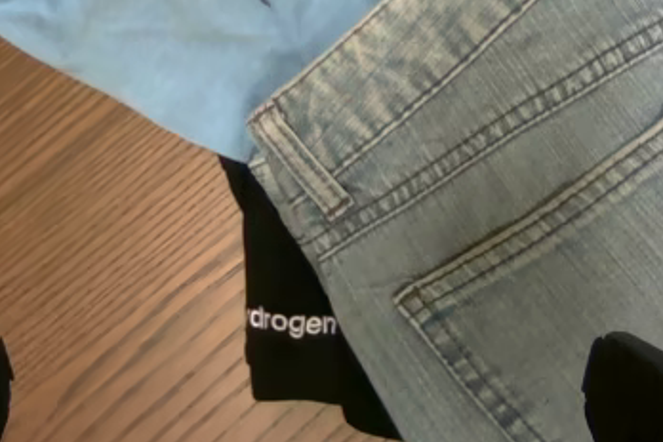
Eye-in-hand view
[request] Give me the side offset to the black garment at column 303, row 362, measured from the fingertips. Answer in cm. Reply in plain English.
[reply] Should be 0.3 cm right.
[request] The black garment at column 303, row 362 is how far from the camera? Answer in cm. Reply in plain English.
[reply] It's 26.0 cm away.
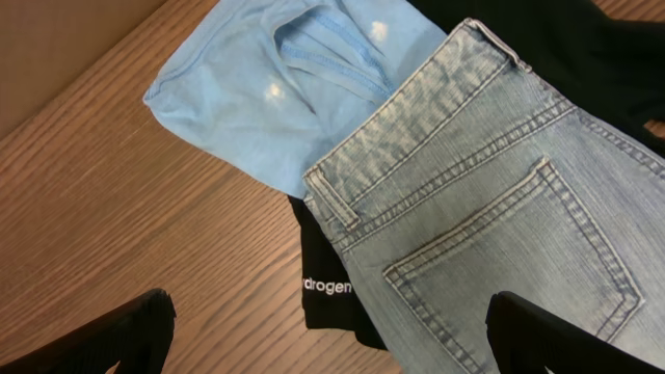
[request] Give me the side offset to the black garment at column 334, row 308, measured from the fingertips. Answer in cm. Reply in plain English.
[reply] Should be 0.3 cm right.
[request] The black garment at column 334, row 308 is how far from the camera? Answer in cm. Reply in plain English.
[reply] It's 25.8 cm away.
